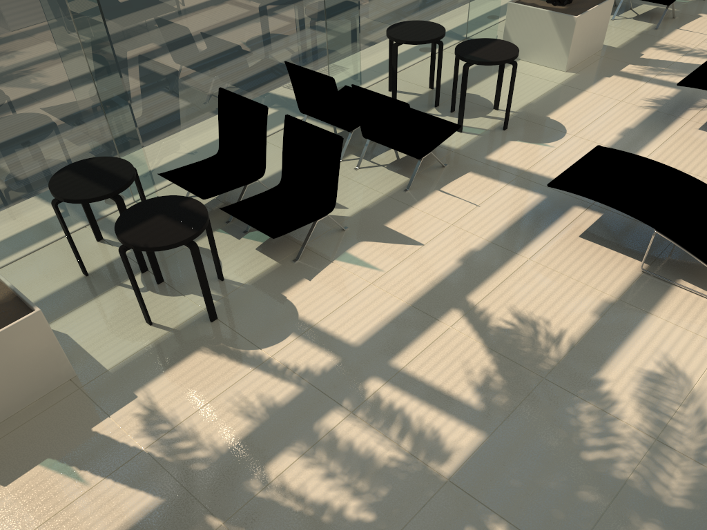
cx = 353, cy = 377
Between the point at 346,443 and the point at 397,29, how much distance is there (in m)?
5.40

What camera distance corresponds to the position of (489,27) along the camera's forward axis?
27.7 ft

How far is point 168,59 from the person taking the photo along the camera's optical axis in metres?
5.59

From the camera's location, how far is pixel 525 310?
4.78 meters

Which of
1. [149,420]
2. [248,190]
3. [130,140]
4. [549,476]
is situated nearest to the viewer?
[549,476]

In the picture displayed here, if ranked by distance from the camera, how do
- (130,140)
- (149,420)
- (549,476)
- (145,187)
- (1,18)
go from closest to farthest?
(549,476)
(149,420)
(1,18)
(130,140)
(145,187)

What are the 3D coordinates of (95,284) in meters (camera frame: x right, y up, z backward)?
(-2.22, 0.79, -5.18)

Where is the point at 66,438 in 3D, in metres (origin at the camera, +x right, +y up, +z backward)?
(-1.94, -0.42, -4.06)

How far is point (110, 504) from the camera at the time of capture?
371 cm

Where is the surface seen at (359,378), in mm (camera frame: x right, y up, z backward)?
(42, -11, -4344)

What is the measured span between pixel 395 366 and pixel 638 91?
5.56m

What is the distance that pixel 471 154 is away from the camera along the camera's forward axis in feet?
21.3

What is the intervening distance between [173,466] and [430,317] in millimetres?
2230

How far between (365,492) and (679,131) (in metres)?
5.76

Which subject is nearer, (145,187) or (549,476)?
(549,476)

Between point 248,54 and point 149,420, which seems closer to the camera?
point 149,420

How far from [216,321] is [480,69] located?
5.60 meters

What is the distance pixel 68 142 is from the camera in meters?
5.28

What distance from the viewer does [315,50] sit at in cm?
682

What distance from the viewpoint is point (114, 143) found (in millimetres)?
5599

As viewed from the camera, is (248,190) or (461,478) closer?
(461,478)

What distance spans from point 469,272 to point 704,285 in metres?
1.89

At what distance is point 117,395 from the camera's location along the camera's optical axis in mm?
4314
